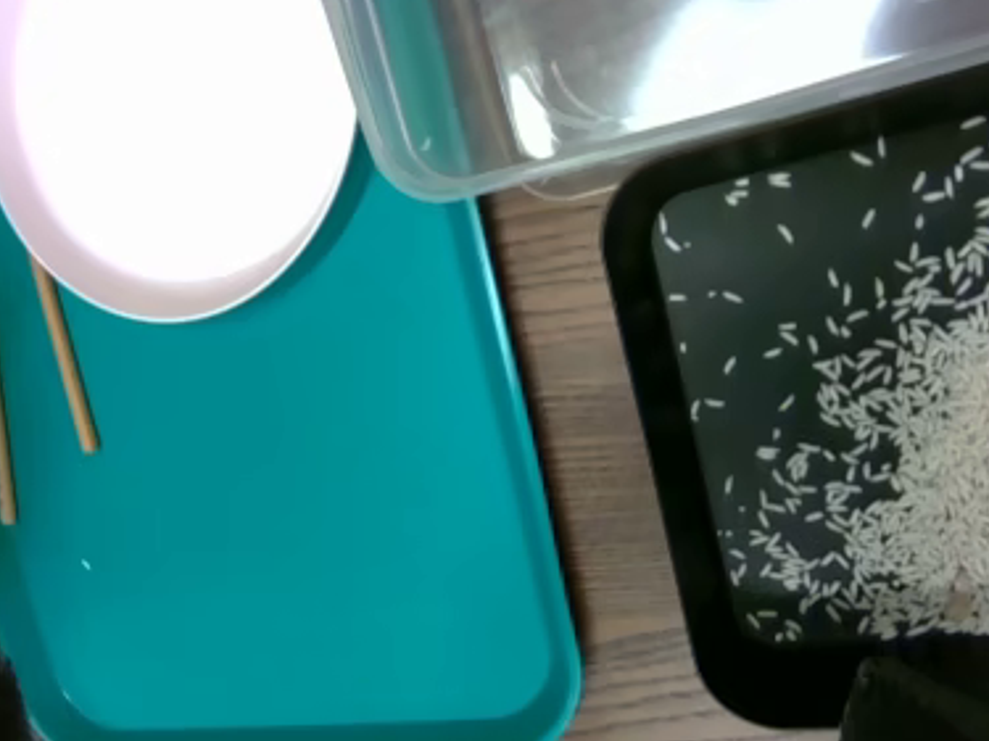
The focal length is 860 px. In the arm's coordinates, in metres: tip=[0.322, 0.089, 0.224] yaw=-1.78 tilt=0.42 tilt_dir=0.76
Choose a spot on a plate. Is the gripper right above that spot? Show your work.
Plate: at (164, 112)
Spot straight below the gripper: (653, 370)
Offset right in the picture ≈ -0.203 m
Offset up in the picture ≈ 0.096 m
Picture right, in the arm's axes = (cos(yaw), sin(yaw)) = (cos(-1.78), sin(-1.78)) = (-0.208, -0.978)
Picture up, in the arm's axes = (-sin(yaw), cos(yaw)) = (0.978, -0.208)
Move = offset right · picture right + offset up · picture up = -0.203 · (-0.208, -0.978) + 0.096 · (0.978, -0.208) = (0.136, 0.179) m
Target = tip + move = (0.322, 0.089) + (0.136, 0.179) = (0.458, 0.268) m
Length of the move = √(0.136² + 0.179²) = 0.225 m
Lined up (within 0.02 m)? 0.225 ≥ 0.02, so no
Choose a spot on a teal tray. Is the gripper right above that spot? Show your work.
Teal tray: at (270, 576)
Spot straight below the gripper: (653, 370)
Offset right in the picture ≈ -0.163 m
Offset up in the picture ≈ -0.106 m
Picture right, in the arm's axes = (cos(yaw), sin(yaw)) = (cos(-1.78), sin(-1.78)) = (-0.208, -0.978)
Picture up, in the arm's axes = (-sin(yaw), cos(yaw)) = (0.978, -0.208)
Move = offset right · picture right + offset up · picture up = -0.163 · (-0.208, -0.978) + (-0.106) · (0.978, -0.208) = (-0.070, 0.181) m
Target = tip + move = (0.322, 0.089) + (-0.070, 0.181) = (0.252, 0.270) m
Length of the move = √((-0.070)² + 0.181²) = 0.194 m
Lined up (within 0.02 m)? 0.194 ≥ 0.02, so no
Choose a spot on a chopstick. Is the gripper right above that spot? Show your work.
Chopstick: at (54, 299)
Spot straight below the gripper: (653, 370)
Offset right in the picture ≈ -0.273 m
Offset up in the picture ≈ 0.016 m
Picture right, in the arm's axes = (cos(yaw), sin(yaw)) = (cos(-1.78), sin(-1.78)) = (-0.208, -0.978)
Picture up, in the arm's axes = (-sin(yaw), cos(yaw)) = (0.978, -0.208)
Move = offset right · picture right + offset up · picture up = -0.273 · (-0.208, -0.978) + 0.016 · (0.978, -0.208) = (0.072, 0.264) m
Target = tip + move = (0.322, 0.089) + (0.072, 0.264) = (0.394, 0.353) m
Length of the move = √(0.072² + 0.264²) = 0.274 m
Lined up (within 0.02 m)? 0.274 ≥ 0.02, so no
